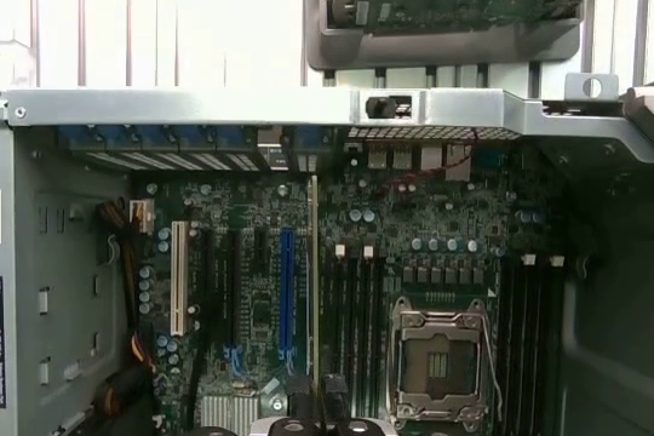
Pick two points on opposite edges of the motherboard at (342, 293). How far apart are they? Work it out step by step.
Actual size: about 27.3 cm
Edge pixels: (139, 298), (500, 290)
Apparent size = sqrt((500 - 139)^2 + (298 - 290)^2) = 361 px
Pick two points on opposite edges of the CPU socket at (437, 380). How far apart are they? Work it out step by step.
Actual size: about 8.3 cm
Edge pixels: (436, 420), (441, 311)
Apparent size = sqrt((441 - 436)^2 + (420 - 311)^2) = 109 px
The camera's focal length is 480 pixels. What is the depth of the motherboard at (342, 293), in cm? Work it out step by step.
Depth = focal length * actual size / apparent size = 480 * 27.3 / 361 = 36.3 cm
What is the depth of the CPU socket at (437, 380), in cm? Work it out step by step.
Depth = focal length * actual size / apparent size = 480 * 8.3 / 109 = 36.6 cm
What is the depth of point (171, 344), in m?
0.36
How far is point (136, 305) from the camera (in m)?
0.37
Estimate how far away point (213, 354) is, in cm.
37.0
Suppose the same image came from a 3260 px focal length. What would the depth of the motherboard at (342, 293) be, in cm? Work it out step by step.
Depth = focal length * actual size / apparent size = 3260 * 27.3 / 361 = 246.5 cm
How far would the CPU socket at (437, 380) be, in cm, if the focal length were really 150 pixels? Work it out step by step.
Depth = focal length * actual size / apparent size = 150 * 8.3 / 109 = 11.4 cm
